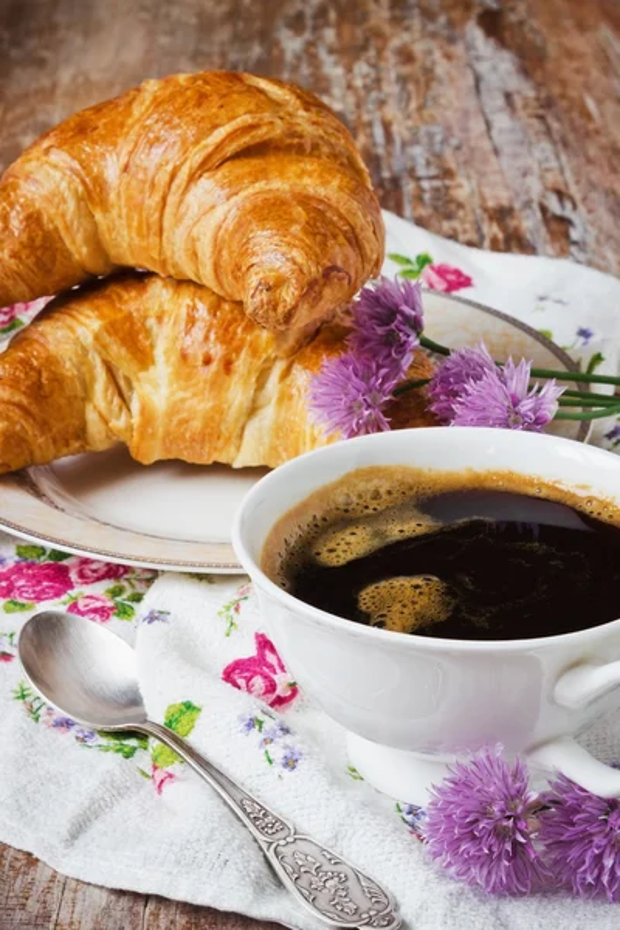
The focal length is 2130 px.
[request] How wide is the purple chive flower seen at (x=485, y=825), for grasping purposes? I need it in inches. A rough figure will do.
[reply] 1 inch
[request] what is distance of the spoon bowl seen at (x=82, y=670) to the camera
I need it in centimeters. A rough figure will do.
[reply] 53 centimeters
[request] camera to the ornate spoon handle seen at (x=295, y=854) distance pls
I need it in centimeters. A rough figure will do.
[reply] 46 centimeters
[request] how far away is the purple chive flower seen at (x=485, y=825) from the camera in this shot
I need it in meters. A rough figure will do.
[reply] 0.44 meters
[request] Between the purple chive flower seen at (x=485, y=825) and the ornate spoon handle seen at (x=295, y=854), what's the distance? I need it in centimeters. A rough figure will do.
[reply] 4 centimeters
